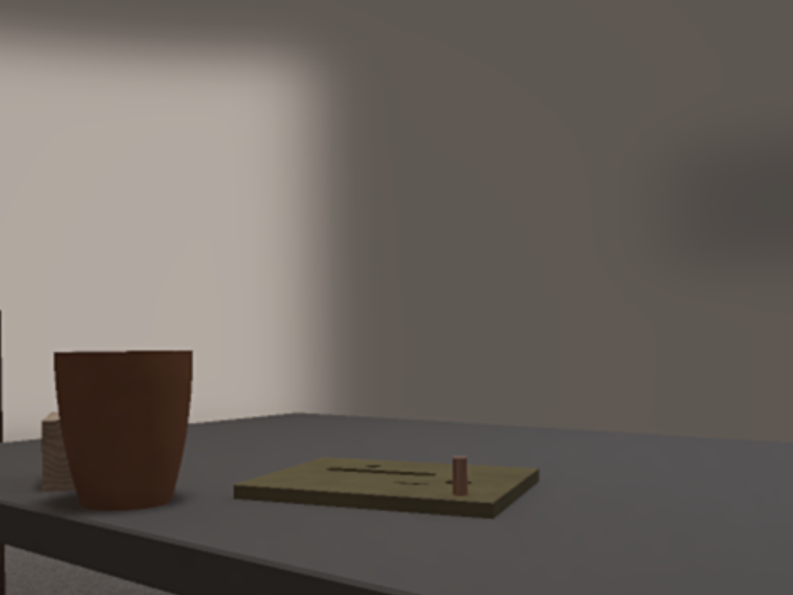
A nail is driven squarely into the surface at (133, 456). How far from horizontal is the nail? 11°
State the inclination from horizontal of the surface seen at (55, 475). 90°
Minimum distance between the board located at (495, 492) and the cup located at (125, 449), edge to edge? 1.5 inches
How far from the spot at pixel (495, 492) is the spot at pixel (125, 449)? 9.1 inches
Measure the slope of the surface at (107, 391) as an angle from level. 86°
